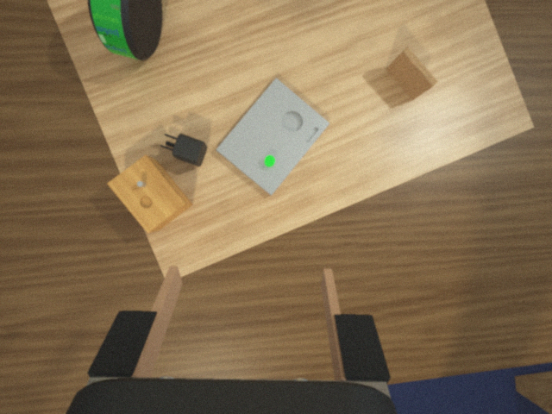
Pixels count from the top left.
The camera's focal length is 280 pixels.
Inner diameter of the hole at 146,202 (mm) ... 12 millimetres
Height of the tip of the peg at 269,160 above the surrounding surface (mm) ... 8 millimetres
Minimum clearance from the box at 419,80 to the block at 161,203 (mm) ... 283 millimetres
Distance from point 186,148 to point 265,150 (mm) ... 85 millimetres
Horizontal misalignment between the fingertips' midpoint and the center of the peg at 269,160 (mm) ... 86 millimetres
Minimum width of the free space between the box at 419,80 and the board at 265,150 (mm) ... 100 millimetres
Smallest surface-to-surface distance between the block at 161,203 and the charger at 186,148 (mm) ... 15 millimetres
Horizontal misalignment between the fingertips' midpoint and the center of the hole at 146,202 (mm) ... 111 millimetres
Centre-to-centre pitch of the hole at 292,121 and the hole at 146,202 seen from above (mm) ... 179 millimetres
